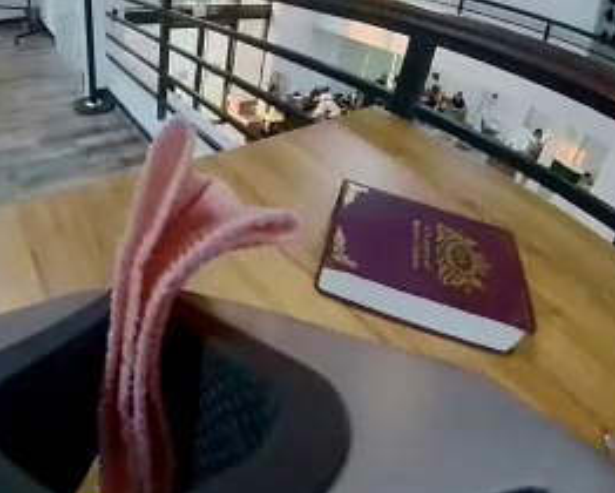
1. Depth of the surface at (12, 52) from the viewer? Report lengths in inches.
88.7
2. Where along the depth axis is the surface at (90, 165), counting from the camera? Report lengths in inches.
61.3
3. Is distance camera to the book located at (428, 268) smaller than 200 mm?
Nope
